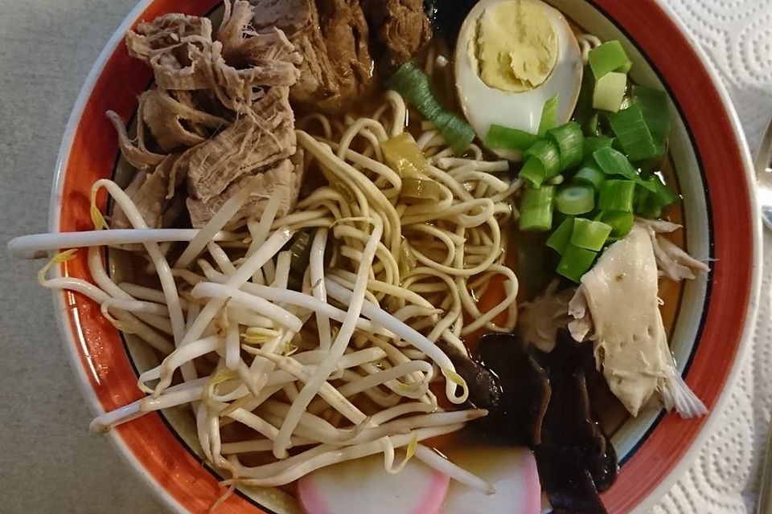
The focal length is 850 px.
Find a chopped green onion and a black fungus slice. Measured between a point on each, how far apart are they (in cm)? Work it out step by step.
Chopped green onion: pixel (431, 106), depth: about 29.8 cm
Black fungus slice: pixel (514, 390), depth: about 28.0 cm
Difference across the image: about 10.1 cm
Depth difference = 29.8 - 28.0 = 1.8 cm
Distance = sqrt(difference across the image^2 + depth difference^2) = sqrt(10.1^2 + 1.8^2) = 10.3 cm
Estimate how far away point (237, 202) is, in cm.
26.2
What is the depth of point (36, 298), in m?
0.297
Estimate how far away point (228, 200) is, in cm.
26.3
